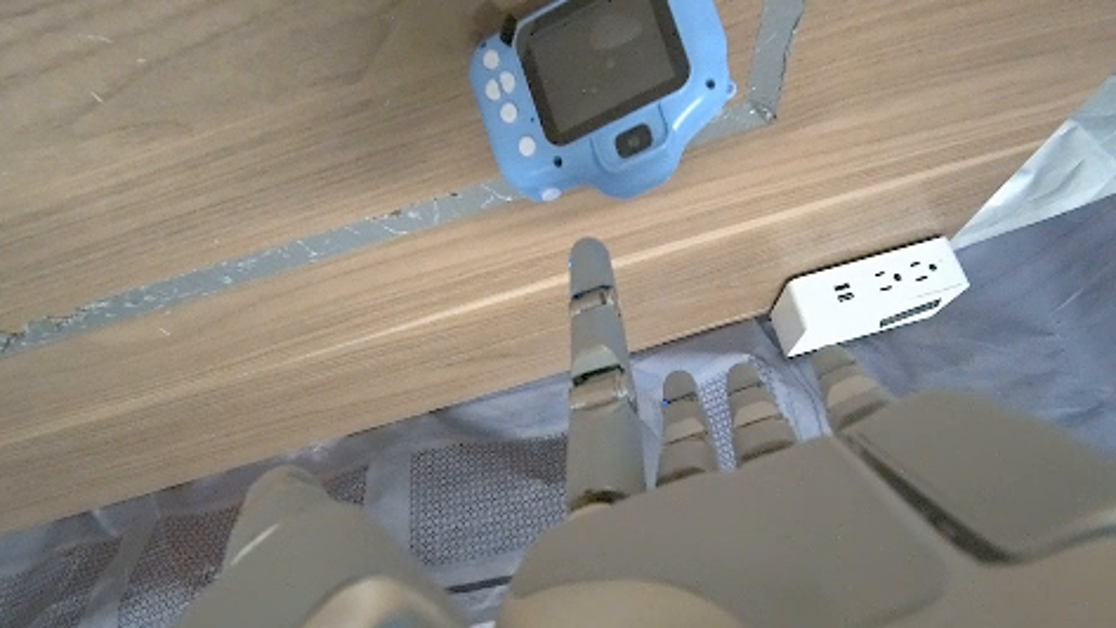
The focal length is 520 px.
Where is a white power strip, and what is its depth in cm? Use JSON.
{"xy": [876, 301], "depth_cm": 43.4}
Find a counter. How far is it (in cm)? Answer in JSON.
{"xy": [147, 157], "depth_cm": 19.1}
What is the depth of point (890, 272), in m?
0.43
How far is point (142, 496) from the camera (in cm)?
51.2
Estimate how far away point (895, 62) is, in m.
0.25
